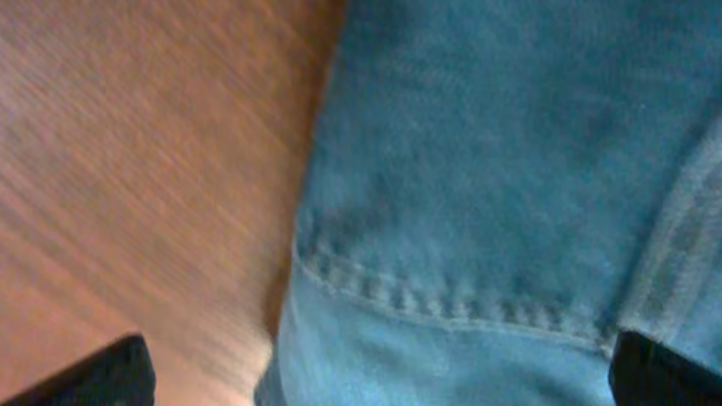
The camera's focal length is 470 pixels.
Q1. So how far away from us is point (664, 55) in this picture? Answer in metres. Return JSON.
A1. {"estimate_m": 0.097}

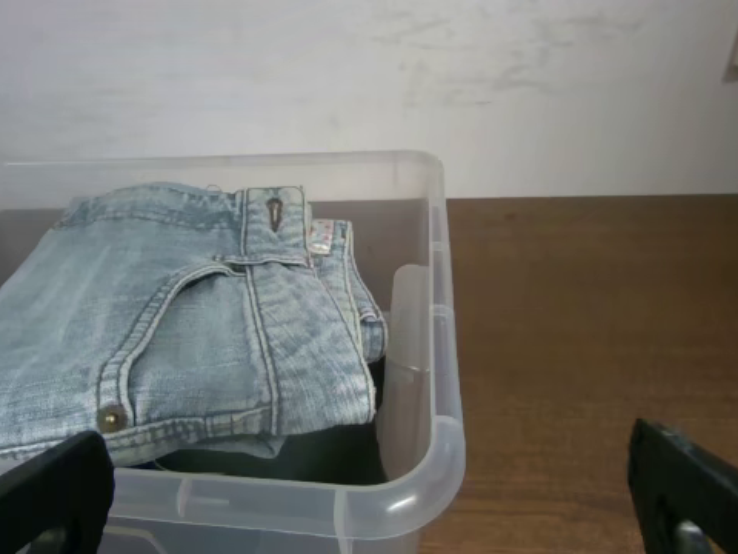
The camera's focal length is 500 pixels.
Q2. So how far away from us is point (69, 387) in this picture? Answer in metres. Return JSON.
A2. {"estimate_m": 0.163}

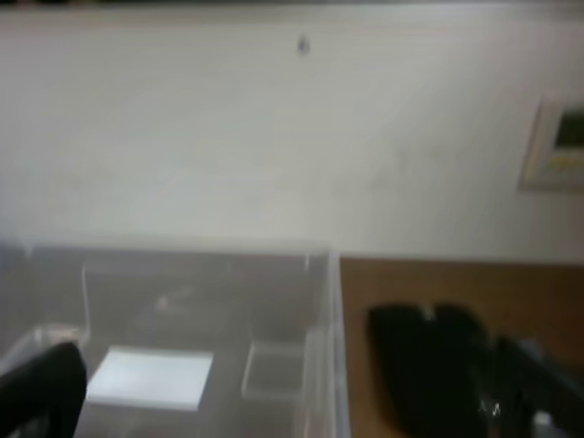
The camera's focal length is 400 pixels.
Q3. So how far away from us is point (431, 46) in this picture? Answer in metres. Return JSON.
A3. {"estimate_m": 0.564}

